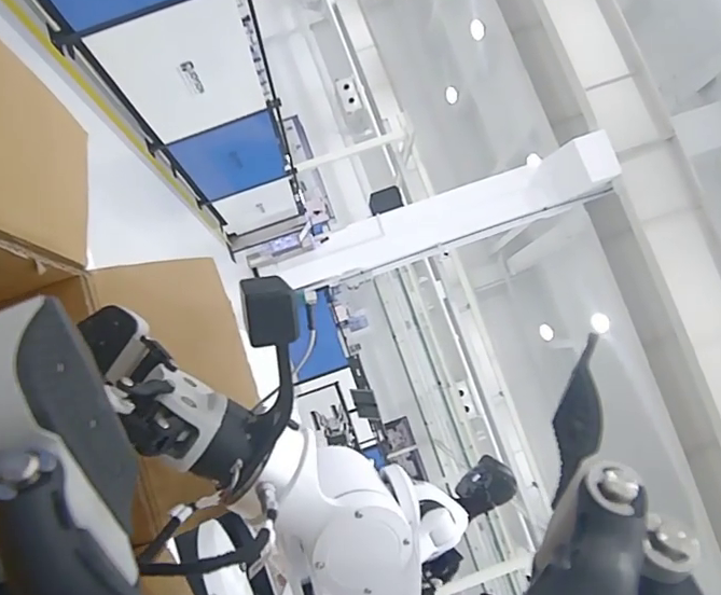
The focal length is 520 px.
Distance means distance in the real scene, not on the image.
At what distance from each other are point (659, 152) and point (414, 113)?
10.713 ft

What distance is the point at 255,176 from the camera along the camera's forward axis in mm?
4826

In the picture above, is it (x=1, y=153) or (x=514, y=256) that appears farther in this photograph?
(x=514, y=256)

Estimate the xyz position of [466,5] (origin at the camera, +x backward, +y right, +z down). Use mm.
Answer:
(-6149, 1236, -3436)

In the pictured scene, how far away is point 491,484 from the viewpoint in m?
2.03

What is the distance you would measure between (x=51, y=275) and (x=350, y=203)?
6.63 m

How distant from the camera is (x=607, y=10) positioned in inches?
199.29

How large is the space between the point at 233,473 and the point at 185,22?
126.42 inches

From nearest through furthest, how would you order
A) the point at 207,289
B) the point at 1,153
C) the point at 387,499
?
the point at 1,153 → the point at 387,499 → the point at 207,289

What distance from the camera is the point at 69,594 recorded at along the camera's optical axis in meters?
0.06

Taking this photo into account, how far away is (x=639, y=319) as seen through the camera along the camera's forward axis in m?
5.73

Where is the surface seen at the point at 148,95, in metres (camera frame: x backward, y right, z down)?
(-3.356, -1.414, -1.353)

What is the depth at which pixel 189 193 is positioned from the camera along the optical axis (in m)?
4.84

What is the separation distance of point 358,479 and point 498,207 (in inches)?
235.09

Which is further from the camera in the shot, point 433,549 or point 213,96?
point 213,96

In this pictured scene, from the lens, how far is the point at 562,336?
6.83m

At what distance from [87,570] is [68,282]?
1.321ft

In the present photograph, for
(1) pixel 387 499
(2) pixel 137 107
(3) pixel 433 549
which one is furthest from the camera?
(2) pixel 137 107

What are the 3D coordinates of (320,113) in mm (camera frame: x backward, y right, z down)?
(-6856, -525, -2440)

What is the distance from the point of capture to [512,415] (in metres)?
6.94

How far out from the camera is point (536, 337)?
23.348ft

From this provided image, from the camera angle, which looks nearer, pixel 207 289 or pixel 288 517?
pixel 288 517

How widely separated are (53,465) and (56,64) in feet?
10.77
